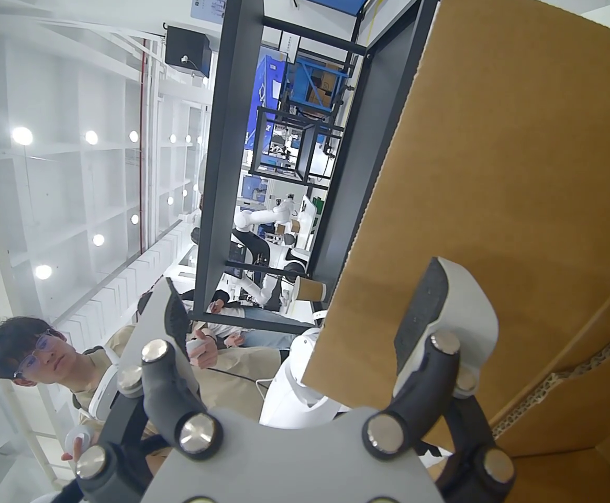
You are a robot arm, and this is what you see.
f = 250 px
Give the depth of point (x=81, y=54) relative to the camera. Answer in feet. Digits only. 10.6
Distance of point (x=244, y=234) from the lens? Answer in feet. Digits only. 5.1
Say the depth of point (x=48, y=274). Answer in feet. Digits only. 11.8
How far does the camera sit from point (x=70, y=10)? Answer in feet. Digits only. 8.0
